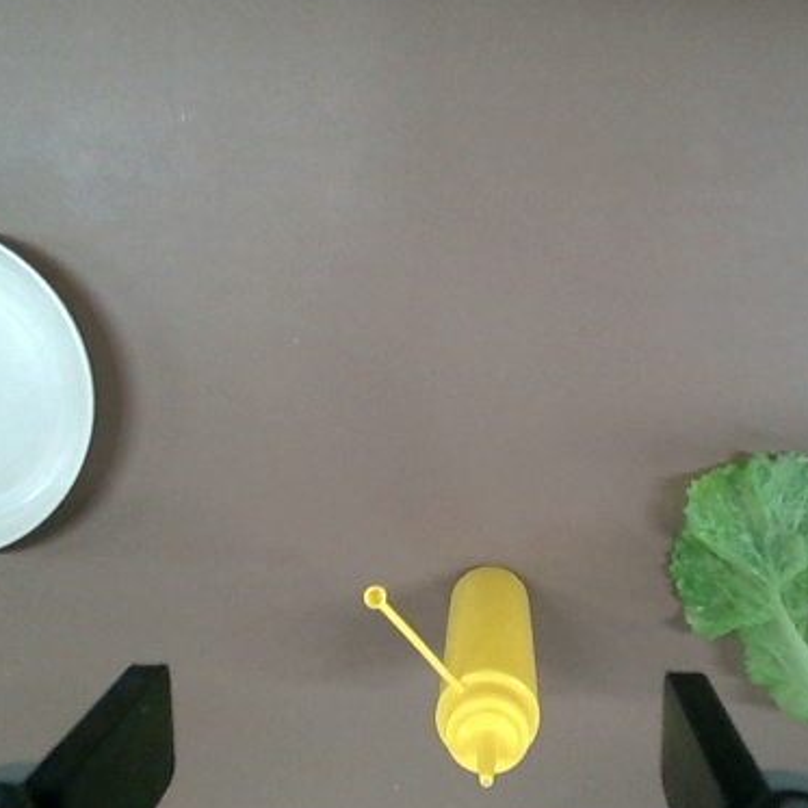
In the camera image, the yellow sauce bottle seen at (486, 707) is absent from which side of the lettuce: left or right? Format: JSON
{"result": "right"}
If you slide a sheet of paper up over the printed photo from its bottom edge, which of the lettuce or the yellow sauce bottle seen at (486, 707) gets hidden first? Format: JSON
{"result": "the yellow sauce bottle"}
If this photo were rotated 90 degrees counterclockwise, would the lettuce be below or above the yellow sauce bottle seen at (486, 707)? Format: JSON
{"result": "above"}
